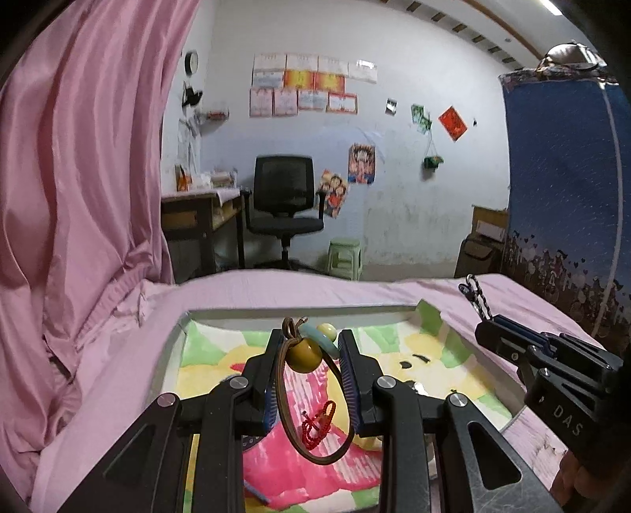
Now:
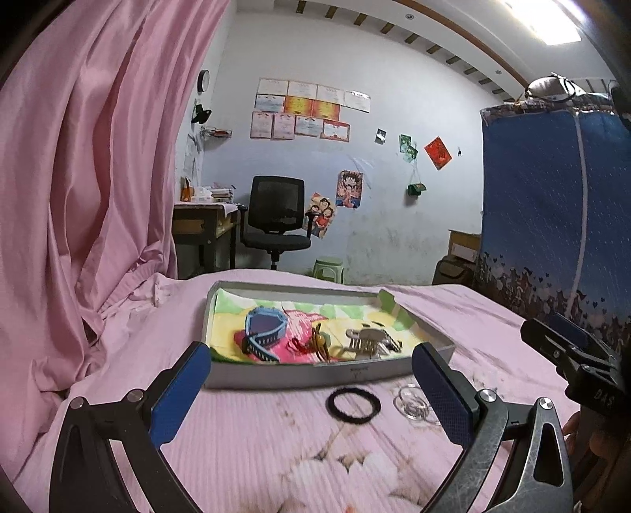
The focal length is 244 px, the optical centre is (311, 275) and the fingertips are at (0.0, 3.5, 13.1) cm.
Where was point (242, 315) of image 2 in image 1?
[222, 365]
